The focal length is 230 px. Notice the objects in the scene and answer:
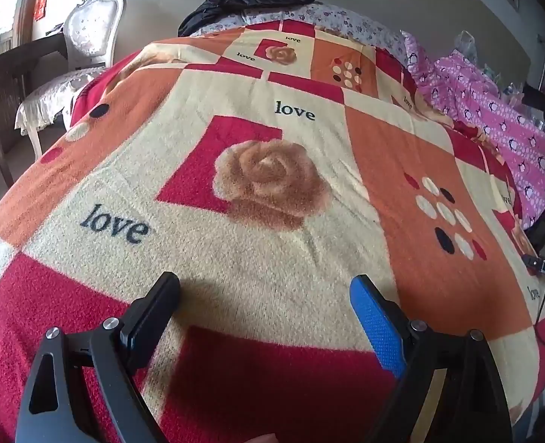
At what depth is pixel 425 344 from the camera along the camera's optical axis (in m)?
0.059

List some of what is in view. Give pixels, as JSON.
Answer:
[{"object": "blanket", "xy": [268, 140]}]

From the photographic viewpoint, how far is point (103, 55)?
0.881 meters

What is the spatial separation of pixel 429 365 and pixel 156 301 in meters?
0.104

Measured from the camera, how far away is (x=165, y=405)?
0.073 m

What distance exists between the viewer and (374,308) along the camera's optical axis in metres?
0.089

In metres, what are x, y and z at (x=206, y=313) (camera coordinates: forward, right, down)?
(0.107, -0.033, 0.047)

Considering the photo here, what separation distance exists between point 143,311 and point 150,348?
15 millimetres

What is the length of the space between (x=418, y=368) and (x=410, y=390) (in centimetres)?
1.0

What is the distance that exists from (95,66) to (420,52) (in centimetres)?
204.5

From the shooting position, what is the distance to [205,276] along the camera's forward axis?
0.385ft

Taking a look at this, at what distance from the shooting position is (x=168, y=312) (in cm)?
9.3

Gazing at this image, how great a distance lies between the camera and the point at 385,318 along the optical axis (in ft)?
0.259

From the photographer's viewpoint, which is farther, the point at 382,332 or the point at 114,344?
the point at 382,332

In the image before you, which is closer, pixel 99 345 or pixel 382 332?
pixel 99 345

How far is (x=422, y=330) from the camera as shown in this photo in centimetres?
6.7

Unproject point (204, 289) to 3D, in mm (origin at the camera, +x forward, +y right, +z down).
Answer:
(114, -35, 35)
